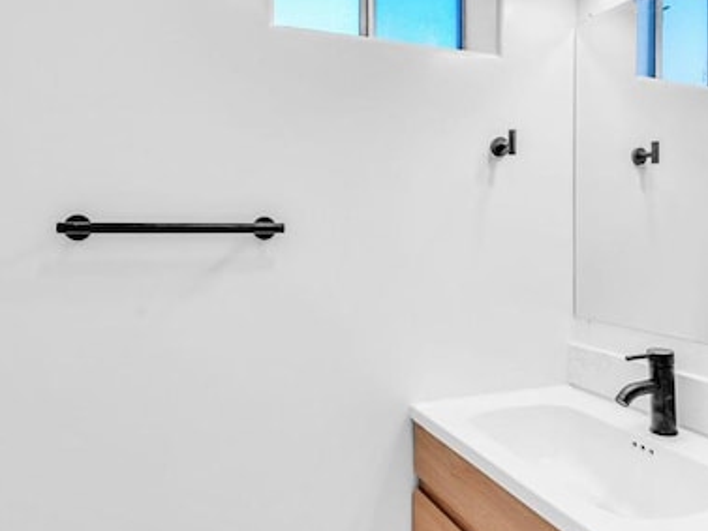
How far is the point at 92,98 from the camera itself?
45.6 inches

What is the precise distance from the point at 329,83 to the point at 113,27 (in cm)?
49

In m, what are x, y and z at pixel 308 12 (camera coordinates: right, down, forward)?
(-0.12, -0.69, 1.46)

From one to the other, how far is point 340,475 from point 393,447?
0.15m

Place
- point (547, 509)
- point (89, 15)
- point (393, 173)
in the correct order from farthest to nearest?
1. point (393, 173)
2. point (89, 15)
3. point (547, 509)

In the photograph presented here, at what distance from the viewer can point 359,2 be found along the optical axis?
4.98 feet

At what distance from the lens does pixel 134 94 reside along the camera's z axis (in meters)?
1.18

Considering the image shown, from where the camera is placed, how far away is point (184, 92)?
47.9 inches

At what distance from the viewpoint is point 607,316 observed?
149 cm

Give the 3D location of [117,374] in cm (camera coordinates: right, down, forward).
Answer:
(-51, 23, 121)

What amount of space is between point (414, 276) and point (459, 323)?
183 millimetres

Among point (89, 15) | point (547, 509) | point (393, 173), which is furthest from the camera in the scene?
point (393, 173)

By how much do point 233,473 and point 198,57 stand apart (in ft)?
3.14

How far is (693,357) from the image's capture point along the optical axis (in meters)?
1.27

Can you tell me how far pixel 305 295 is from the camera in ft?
4.38

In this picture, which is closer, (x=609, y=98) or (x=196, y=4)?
(x=196, y=4)

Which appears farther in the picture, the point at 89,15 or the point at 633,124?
the point at 633,124

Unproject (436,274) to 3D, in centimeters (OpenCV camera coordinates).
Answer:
(22, 2, 144)

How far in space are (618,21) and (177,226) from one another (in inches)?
48.3

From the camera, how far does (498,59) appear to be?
1.46 meters

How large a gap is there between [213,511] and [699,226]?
1.29 metres

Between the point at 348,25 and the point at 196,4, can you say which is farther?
the point at 348,25

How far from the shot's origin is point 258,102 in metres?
1.27
